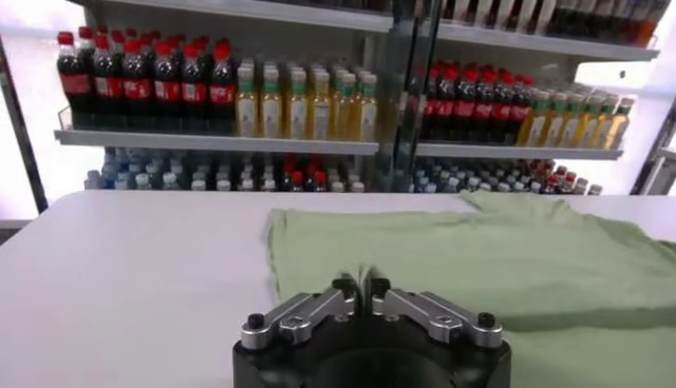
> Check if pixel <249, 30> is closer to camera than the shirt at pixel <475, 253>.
Nope
